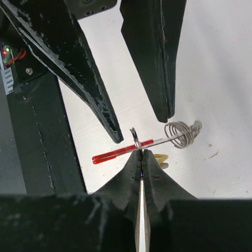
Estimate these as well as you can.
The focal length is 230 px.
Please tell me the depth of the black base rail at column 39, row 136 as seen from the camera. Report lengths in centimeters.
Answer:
It's 46.8 centimeters away.
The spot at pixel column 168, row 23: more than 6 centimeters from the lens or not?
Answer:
Yes.
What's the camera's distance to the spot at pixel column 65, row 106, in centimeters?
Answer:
Roughly 45.3 centimeters.
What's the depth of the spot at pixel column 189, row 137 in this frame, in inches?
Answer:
Close to 14.1 inches.
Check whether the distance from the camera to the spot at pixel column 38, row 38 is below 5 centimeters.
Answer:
No.
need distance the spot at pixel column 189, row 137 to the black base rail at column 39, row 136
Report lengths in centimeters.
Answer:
29.5 centimeters or so.
